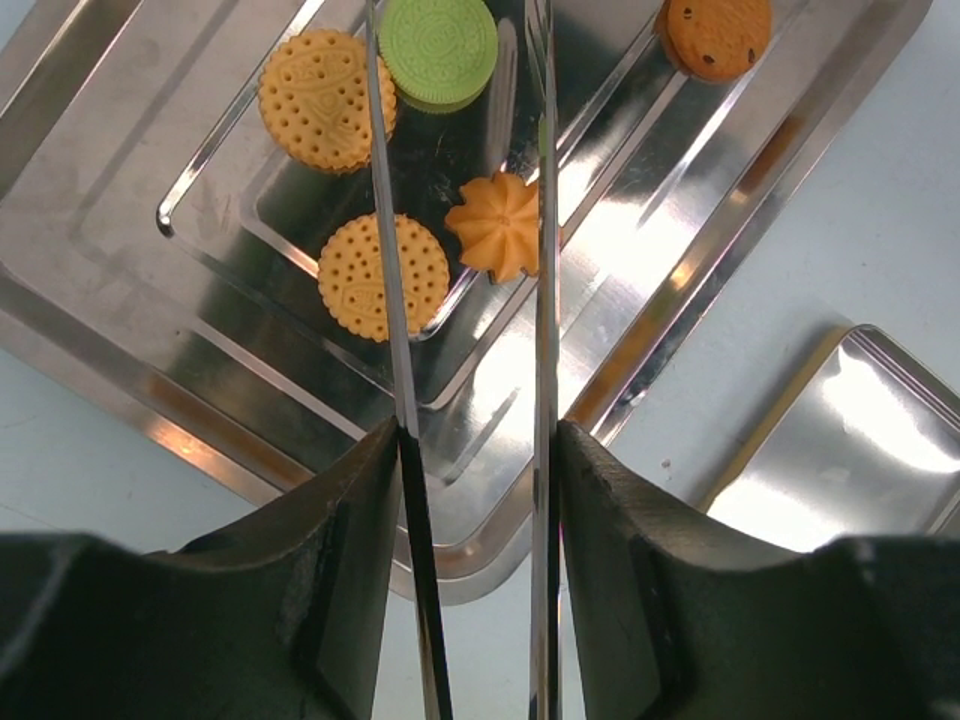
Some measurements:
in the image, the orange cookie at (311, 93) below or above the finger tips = above
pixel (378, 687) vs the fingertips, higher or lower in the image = lower
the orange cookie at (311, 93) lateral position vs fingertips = 6.0 cm left
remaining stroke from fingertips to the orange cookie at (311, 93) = 12.6 cm
